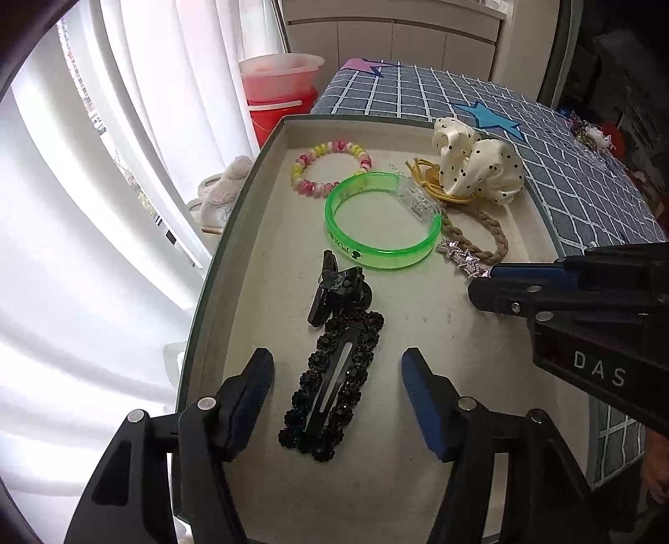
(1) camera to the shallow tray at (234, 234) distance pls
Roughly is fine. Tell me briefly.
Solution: About 14 cm from the camera.
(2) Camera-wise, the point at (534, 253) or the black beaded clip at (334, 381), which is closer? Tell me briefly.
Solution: Should be the black beaded clip at (334, 381).
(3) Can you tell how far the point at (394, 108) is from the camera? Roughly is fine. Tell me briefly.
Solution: Somewhere near 27 cm.
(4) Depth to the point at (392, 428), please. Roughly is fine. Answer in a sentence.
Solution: Its depth is about 11 cm.
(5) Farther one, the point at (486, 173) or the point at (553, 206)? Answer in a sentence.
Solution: I think the point at (553, 206).
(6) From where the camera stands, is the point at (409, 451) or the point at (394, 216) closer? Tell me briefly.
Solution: Should be the point at (409, 451).
